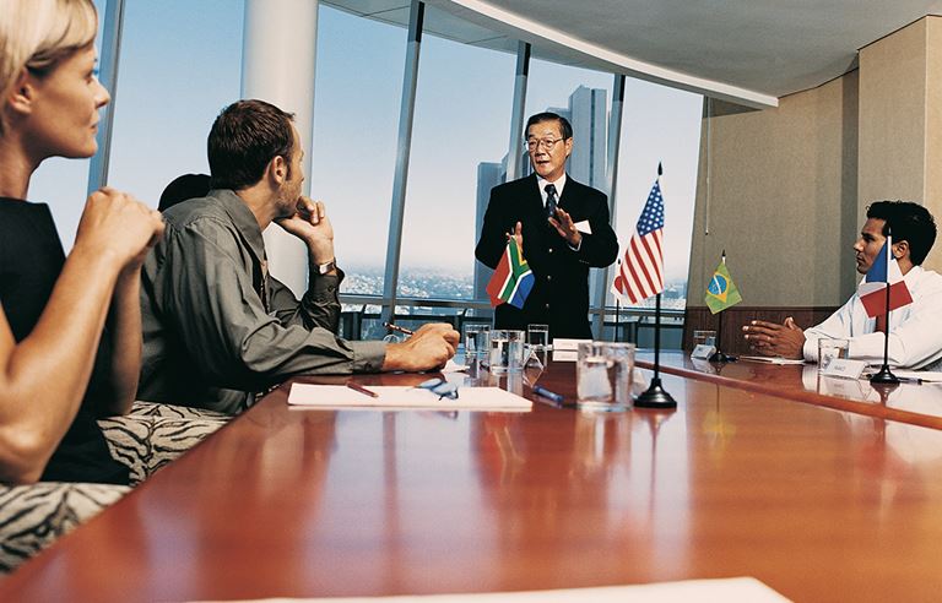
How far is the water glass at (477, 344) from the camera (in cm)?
260.2
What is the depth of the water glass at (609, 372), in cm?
147.0
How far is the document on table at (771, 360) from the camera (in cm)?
340.3
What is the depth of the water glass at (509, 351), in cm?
237.5
